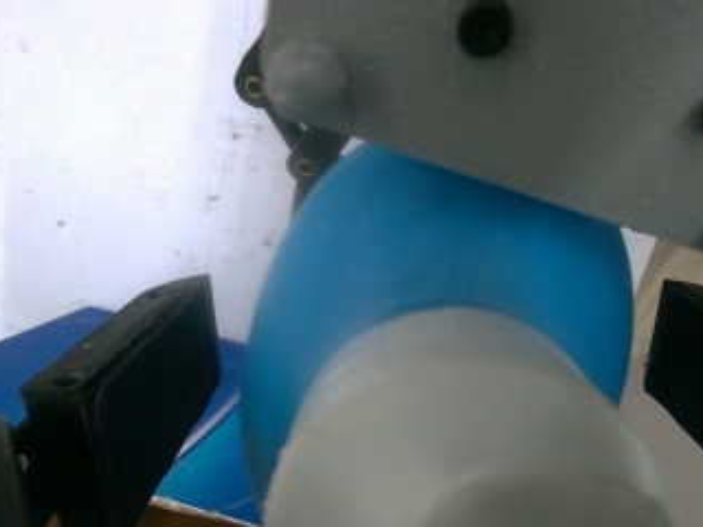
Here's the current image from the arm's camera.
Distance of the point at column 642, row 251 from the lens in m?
Around 0.312m.

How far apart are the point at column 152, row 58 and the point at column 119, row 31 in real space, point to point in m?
0.028m or so.

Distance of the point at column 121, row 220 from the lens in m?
Maybe 0.356m.

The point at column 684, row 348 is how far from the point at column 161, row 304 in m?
Somewhere around 0.096m.

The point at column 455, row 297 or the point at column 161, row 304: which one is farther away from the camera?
It's the point at column 161, row 304.

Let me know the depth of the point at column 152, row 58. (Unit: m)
The camera is 0.329m from the point at column 152, row 58.

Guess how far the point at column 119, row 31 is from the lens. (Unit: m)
About 0.329m.

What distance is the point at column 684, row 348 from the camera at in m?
The point at column 684, row 348 sits about 0.084m away.

